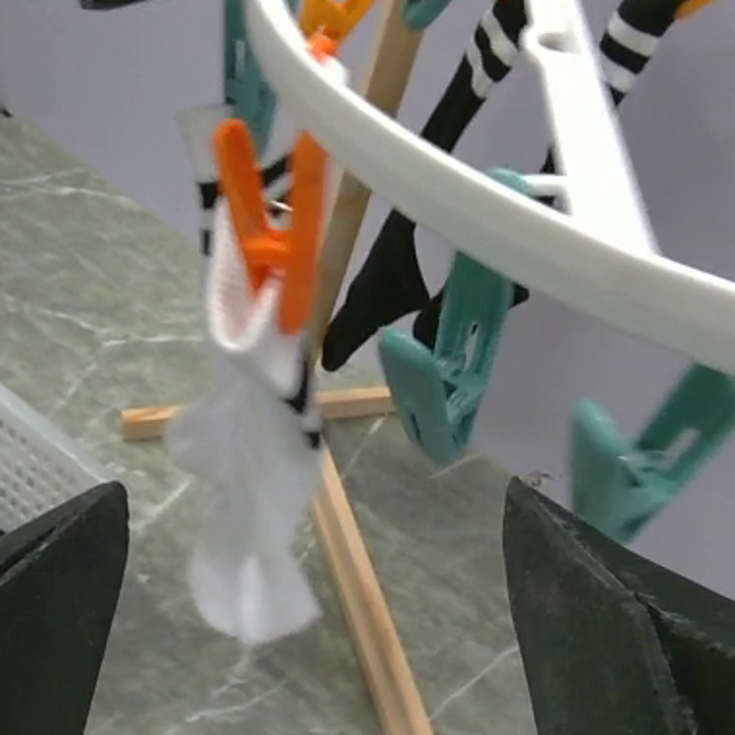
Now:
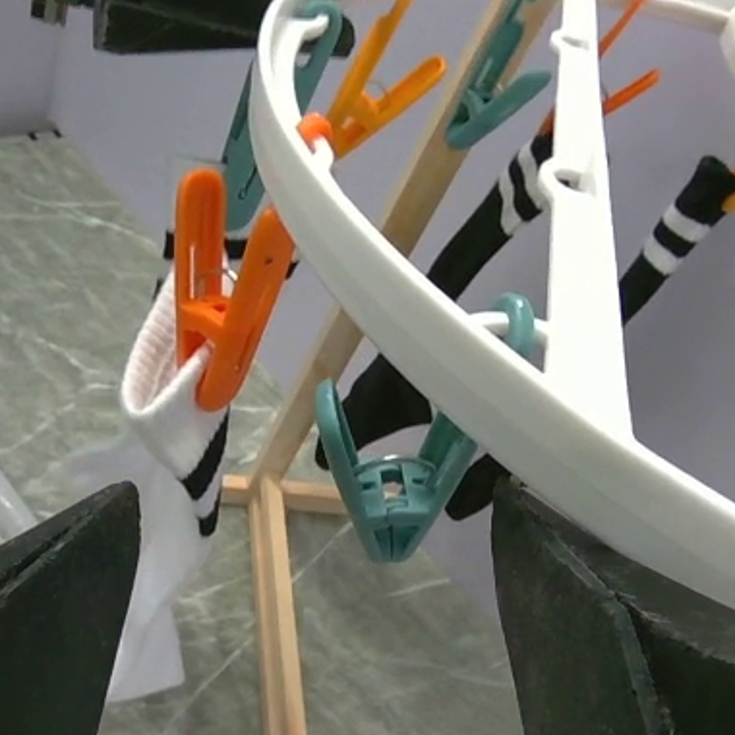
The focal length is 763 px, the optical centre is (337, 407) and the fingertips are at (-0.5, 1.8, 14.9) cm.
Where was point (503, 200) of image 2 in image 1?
[473, 66]
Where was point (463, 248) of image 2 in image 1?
[443, 121]
